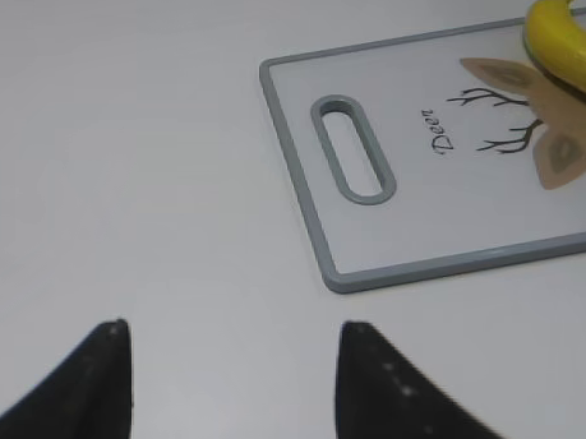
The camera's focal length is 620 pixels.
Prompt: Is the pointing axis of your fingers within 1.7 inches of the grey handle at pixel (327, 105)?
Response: no

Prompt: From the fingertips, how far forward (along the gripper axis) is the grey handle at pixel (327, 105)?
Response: 382 millimeters

